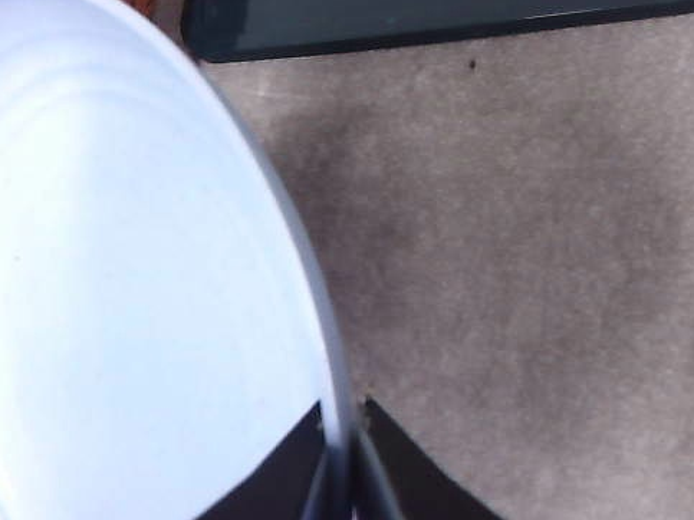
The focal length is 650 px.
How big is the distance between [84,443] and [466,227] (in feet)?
0.532

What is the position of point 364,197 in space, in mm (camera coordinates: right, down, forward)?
(8, -28, 291)

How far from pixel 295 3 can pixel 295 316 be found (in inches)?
9.14

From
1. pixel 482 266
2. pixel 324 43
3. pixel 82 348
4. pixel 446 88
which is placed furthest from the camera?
pixel 324 43

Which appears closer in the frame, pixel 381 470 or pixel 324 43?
pixel 381 470

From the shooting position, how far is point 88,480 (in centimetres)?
19.7

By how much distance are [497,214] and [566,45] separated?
0.242 ft

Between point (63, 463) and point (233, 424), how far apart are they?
0.076 metres

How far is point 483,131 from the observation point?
27.3 cm

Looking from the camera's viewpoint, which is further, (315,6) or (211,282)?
(315,6)

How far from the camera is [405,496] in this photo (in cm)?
8.9

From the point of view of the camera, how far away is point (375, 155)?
293 millimetres

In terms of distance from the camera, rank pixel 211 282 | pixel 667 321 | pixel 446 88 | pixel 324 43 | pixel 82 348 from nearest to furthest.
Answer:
1. pixel 211 282
2. pixel 82 348
3. pixel 667 321
4. pixel 446 88
5. pixel 324 43

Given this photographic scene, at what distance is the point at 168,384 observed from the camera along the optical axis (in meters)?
0.177

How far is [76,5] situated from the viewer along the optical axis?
15.4 cm

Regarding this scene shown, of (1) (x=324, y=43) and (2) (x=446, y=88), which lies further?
(1) (x=324, y=43)

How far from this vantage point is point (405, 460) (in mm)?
100

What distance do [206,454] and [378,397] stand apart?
0.351 ft

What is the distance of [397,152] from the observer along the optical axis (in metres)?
0.289

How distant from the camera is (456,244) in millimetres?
266

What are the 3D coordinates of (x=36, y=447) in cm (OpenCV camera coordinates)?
(-10.0, 6.1, 20.8)

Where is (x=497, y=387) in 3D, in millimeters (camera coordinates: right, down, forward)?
(57, 48, 243)

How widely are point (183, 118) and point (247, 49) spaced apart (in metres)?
0.195
